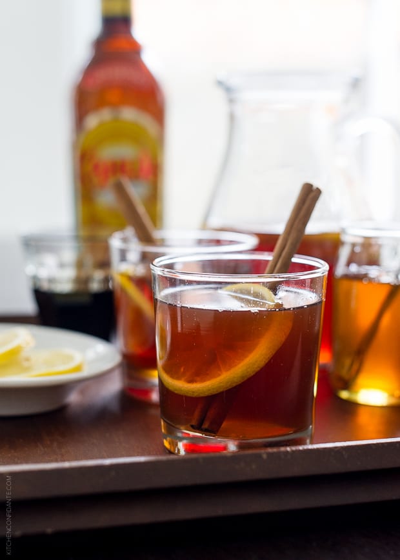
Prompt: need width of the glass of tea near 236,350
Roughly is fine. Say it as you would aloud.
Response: Eight centimetres.

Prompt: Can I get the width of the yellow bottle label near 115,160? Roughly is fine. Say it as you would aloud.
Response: Six centimetres.

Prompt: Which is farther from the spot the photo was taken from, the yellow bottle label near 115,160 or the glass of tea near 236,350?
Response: The yellow bottle label.

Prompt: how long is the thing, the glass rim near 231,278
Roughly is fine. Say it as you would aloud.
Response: Nine centimetres.

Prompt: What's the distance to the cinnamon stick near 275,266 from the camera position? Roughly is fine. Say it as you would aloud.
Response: Fifty-five centimetres.

